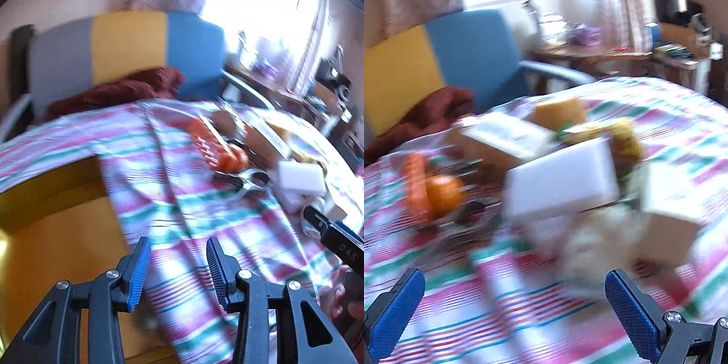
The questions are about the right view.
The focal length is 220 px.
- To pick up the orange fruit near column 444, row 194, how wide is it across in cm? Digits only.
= 4.3
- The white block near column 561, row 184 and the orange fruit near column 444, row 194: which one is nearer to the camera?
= white block
